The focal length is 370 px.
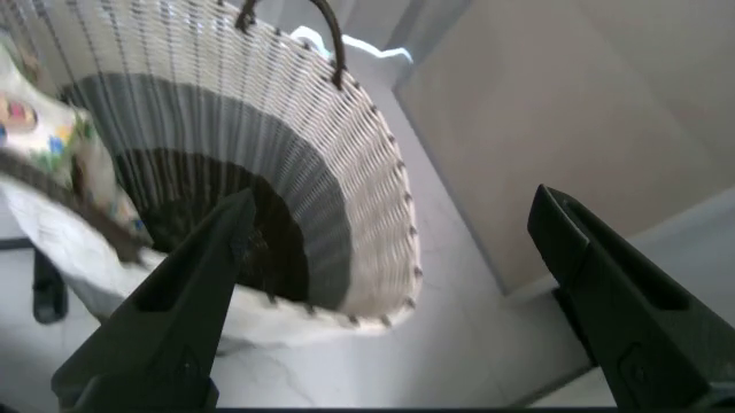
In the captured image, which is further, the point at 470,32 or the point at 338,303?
the point at 470,32

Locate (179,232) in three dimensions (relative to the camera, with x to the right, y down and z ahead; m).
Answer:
(-0.352, 0.051, 0.702)

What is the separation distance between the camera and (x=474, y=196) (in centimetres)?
107.8

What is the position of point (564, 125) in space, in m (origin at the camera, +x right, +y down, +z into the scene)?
(0.480, -0.193, 0.889)

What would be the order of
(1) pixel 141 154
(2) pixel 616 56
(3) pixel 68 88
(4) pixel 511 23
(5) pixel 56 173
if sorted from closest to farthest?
(5) pixel 56 173, (3) pixel 68 88, (1) pixel 141 154, (2) pixel 616 56, (4) pixel 511 23

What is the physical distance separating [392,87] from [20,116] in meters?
1.132

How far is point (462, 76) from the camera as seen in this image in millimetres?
1093

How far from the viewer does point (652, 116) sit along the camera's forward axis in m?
0.762

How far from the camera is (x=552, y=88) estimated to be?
35.60 inches

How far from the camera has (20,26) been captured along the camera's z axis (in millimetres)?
386

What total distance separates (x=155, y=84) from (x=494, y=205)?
0.853 metres

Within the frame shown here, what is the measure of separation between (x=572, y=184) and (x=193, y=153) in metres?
0.832

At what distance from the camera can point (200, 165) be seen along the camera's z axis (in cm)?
66.5

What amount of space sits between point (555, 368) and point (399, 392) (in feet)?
1.649

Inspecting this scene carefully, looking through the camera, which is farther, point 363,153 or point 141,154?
point 141,154

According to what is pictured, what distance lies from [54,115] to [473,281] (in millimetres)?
948

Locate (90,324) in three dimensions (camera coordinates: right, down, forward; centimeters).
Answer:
(-45.1, 19.5, 60.2)

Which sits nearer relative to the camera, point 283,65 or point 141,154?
point 283,65

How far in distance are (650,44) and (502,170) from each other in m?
0.408

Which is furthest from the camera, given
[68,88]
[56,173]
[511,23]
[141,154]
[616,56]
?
[511,23]

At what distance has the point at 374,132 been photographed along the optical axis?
461 mm

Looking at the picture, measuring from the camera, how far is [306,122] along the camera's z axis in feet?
1.796

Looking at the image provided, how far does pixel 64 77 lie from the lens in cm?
46.1
